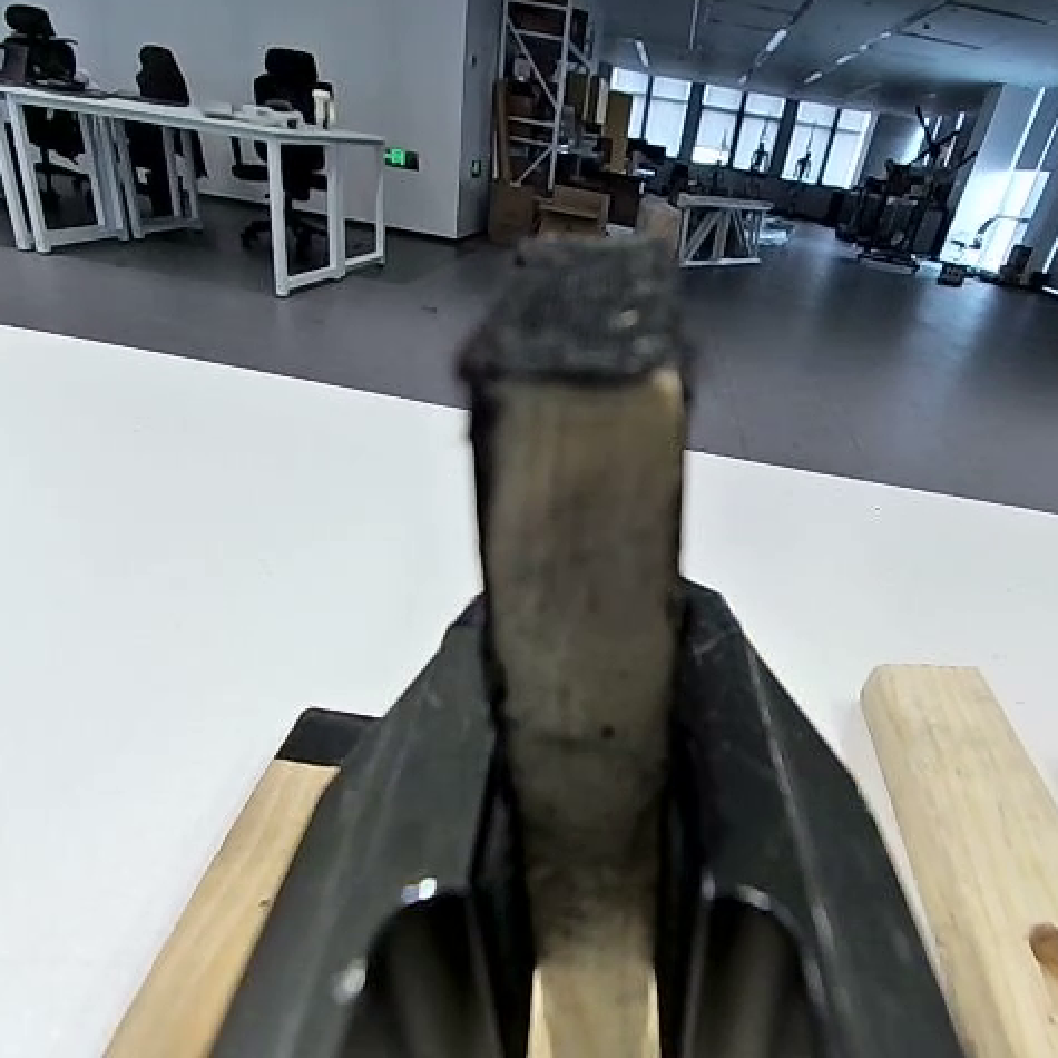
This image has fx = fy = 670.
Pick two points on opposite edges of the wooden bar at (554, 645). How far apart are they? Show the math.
Actual size ~ 1.6 cm
Opposite edges: (488, 645), (676, 645)
Size in pixels = 676 - 488 = 188 px
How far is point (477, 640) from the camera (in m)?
0.067
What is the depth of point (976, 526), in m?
0.309
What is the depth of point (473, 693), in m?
0.063
